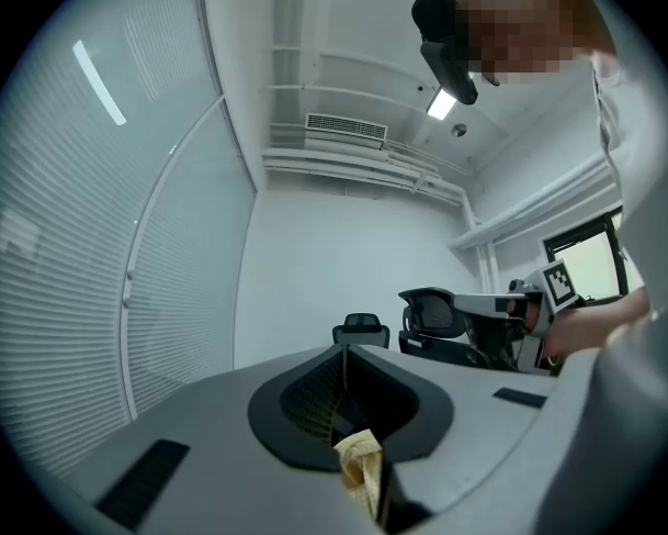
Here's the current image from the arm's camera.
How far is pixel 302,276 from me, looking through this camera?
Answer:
177.9 centimeters
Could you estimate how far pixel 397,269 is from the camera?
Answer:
199.6 centimeters
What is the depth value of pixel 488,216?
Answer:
180.8 centimeters
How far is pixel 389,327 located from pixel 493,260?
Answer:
173.4 centimeters
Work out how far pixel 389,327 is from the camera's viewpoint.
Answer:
178.8 centimeters
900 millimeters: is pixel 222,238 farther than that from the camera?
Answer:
Yes
